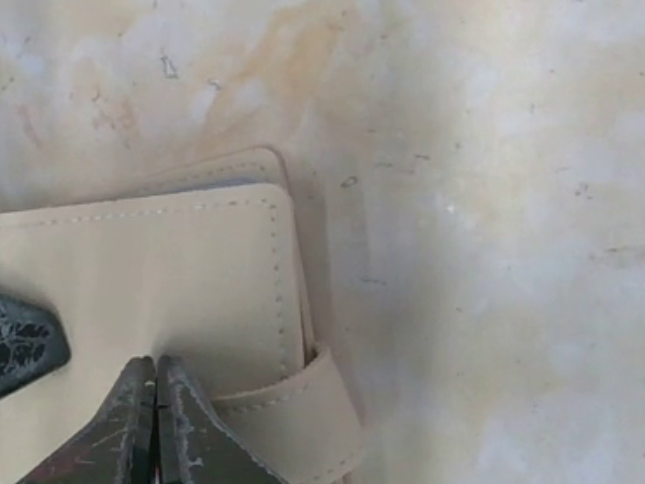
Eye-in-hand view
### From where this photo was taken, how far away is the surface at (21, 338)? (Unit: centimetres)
That's 14.7 cm.

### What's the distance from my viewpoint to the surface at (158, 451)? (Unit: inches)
Roughly 3.9 in.

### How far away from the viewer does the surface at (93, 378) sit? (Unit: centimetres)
It's 15.7 cm away.

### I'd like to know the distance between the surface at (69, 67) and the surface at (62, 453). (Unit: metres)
The distance is about 0.106 m.

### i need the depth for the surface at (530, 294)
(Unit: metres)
0.144 m.

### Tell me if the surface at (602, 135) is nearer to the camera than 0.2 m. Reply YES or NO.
YES

